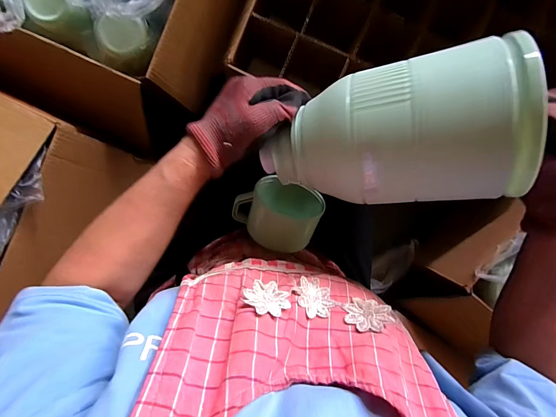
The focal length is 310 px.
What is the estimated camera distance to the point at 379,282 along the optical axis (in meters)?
0.799

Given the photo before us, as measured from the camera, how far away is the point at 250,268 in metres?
0.300

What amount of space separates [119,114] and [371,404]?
0.916 metres

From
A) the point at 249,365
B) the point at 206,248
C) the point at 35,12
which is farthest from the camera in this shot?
the point at 35,12

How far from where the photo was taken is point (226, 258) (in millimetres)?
369

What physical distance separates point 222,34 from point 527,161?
0.737 metres

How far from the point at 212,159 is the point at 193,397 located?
0.190m

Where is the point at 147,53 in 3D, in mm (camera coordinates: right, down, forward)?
(-246, -291, 580)

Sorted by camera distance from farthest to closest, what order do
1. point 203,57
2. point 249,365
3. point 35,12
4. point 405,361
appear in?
1. point 203,57
2. point 35,12
3. point 405,361
4. point 249,365

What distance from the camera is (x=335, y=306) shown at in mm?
273

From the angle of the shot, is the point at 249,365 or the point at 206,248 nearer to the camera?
the point at 249,365

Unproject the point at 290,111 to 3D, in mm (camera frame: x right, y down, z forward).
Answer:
(12, -93, 294)

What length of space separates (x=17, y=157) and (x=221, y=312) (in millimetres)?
526

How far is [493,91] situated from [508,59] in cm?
2.6

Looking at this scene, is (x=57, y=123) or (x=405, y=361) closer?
(x=405, y=361)

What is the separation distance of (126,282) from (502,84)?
35.3 cm

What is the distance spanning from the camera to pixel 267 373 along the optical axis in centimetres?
20.4

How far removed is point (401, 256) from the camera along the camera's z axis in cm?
79.3

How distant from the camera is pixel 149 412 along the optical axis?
16.4 centimetres

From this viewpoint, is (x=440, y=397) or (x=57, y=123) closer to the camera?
(x=440, y=397)

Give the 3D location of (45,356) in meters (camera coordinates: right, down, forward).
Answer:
(-0.158, 0.101, 0.207)

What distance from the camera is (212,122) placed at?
28.8 cm

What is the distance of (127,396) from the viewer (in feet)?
0.556
